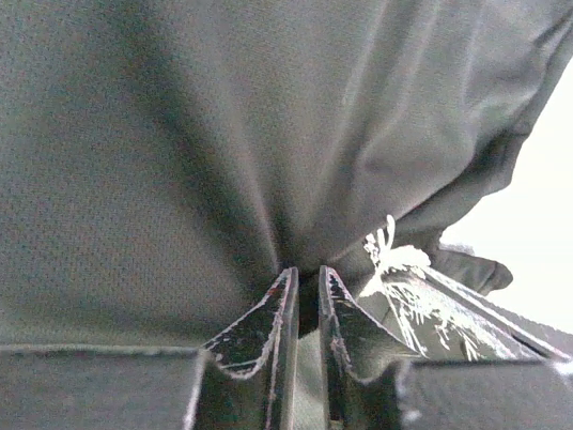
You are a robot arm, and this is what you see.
Is point 448,159 less than 7.2 centimetres out from the lens? Answer in JSON.

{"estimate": false}

Is point 34,242 less than 5.3 centimetres out from the lens? Answer in JSON.

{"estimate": false}

Is point 375,27 less than 30 centimetres out from the lens? Answer in JSON.

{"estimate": true}

Is point 247,169 less than 30 centimetres out from the lens? Answer in JSON.

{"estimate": true}

Is point 323,20 less than 6 centimetres out from the lens? Answer in JSON.

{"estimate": false}

Is point 345,275 less than 30 centimetres out from the lens? Answer in JSON.

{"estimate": true}

